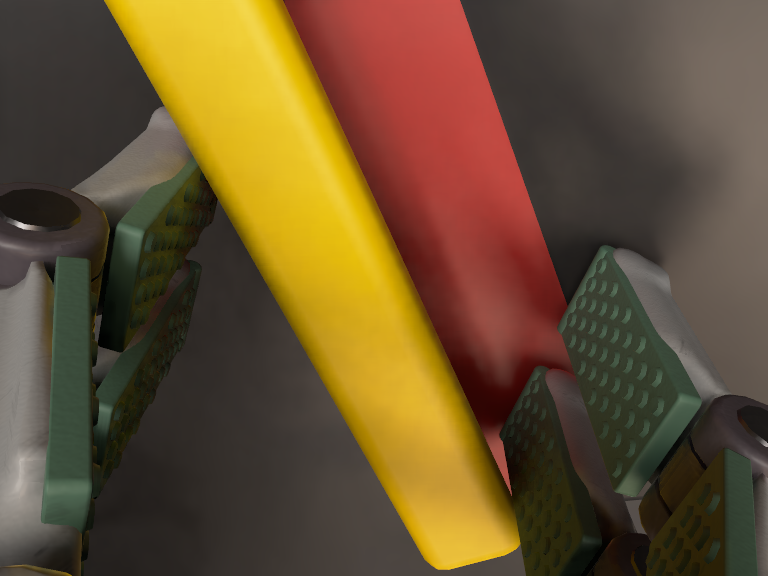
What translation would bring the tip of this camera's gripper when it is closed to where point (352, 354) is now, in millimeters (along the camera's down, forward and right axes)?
(3, -12, -4)

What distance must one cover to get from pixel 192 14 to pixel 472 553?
0.364ft

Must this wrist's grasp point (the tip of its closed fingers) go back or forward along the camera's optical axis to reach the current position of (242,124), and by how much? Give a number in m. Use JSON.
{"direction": "back", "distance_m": 0.031}

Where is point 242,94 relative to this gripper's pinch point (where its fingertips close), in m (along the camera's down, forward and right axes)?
(-0.035, -0.033, -0.019)

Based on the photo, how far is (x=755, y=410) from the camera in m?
0.101

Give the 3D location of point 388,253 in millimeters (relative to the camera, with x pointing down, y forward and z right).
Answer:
(-5, 117, 1)

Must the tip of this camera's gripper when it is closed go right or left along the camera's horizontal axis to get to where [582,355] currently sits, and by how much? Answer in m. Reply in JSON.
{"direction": "right", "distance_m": 0.037}

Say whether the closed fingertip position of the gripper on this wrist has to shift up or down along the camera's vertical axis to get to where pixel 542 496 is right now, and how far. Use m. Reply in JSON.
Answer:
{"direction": "down", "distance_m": 0.029}

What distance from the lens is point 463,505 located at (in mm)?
141

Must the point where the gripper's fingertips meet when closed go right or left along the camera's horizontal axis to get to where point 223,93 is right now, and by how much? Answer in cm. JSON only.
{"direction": "left", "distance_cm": 2.1}

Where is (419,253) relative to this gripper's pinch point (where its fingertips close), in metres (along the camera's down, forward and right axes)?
(-0.015, 0.010, 0.008)

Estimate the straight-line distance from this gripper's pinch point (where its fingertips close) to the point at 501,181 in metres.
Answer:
0.036

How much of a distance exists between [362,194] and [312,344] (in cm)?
2.8

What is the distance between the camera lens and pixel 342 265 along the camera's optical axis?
0.115 meters

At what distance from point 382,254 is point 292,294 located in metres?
0.016

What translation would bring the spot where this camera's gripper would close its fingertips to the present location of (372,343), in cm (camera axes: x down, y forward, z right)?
(0.1, -1.3, -0.1)

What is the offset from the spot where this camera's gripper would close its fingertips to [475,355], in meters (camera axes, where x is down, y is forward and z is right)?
(0.006, 0.021, 0.021)

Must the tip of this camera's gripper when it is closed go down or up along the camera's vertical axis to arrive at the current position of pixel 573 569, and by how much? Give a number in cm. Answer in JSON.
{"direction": "down", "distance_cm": 3.7}

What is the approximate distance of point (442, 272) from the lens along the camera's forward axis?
0.484 feet

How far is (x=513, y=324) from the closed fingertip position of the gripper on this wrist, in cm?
3.3
